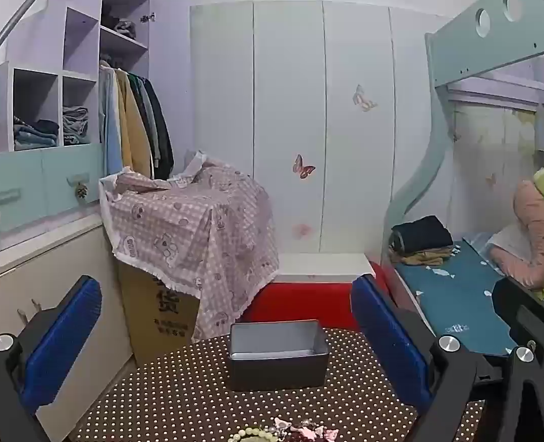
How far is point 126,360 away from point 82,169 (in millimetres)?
898

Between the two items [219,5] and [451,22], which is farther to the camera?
[219,5]

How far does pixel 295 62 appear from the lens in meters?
1.582

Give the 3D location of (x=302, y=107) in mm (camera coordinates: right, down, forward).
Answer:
(177, -619, 1646)

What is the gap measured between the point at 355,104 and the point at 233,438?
1.662 m

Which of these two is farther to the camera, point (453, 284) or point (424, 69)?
point (424, 69)

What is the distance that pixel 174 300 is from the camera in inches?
45.75

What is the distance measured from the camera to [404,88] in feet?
5.119

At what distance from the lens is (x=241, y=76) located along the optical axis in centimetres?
162.1

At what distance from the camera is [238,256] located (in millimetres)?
1252

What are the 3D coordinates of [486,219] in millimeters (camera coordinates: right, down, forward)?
(1413, 30, 1698)

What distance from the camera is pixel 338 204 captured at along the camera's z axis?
1772 millimetres

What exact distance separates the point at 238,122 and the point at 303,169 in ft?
1.475

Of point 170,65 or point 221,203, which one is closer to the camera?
point 221,203

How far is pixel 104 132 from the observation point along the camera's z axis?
46.22 inches

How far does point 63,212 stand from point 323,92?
1418 millimetres

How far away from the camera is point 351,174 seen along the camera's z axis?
172.0 cm

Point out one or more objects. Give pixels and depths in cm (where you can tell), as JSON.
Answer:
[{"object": "round brown polka-dot table", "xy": [177, 408], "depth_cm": 37.5}, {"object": "open grey box", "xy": [277, 355]}]
